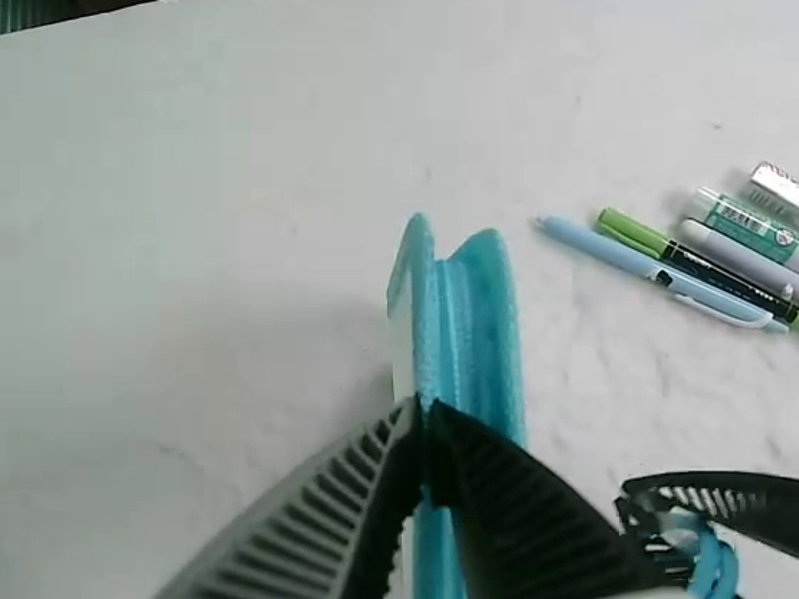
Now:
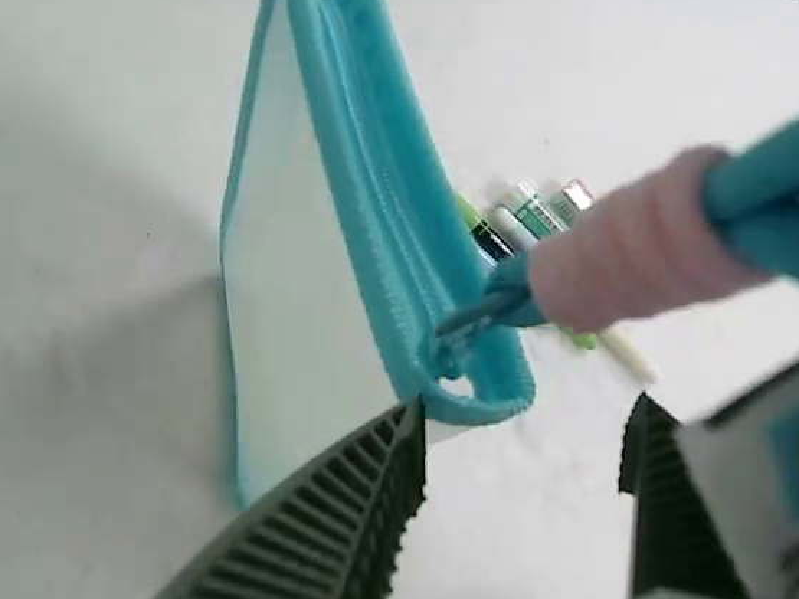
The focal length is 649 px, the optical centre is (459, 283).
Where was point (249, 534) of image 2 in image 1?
on the gripper
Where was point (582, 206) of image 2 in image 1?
[781, 191]
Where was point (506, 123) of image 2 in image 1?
[669, 124]
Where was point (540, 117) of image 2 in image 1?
[707, 104]
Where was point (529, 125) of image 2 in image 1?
[696, 118]
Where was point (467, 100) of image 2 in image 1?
[620, 114]
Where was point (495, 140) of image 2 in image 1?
[662, 147]
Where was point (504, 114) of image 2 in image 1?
[665, 115]
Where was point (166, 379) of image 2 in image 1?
hidden
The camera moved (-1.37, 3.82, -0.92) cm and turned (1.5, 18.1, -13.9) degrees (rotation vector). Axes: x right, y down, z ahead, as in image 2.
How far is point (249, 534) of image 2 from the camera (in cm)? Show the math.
Match in image 1: it moves with the camera, so can't triangulate
Depth by eye ~ 9.1 cm
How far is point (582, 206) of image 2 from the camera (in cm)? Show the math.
Match in image 1: (781, 191)
Lens distortion: small
Corrected for the turn = (781, 191) rotated by (-1.5, -18.1, 13.9) degrees = (564, 265)
Shift in y = 265 - 206 = 59 px
Pixels from centre = 265 - 283 = -18 px
Depth = (focal length * move down - pixels from centre * move ahead) / shift = (649 * 3.82 - (-18) * (-0.92)) / 59 = (2479.18 - 16.56) / 59 = 2462.62 / 59 = 41.7 cm
